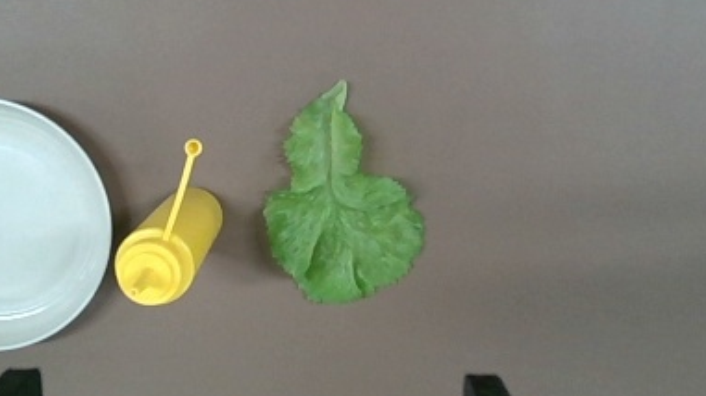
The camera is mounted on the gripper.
Slicing the image top to bottom at a point between the yellow squeeze bottle at x=160, y=258 and the leaf, would the yellow squeeze bottle at x=160, y=258 be in the right or left half?
Answer:
left
If the camera photo were rotated 360 degrees, which side of the yellow squeeze bottle at x=160, y=258 would the leaf appear on: left or right?
Answer:
right
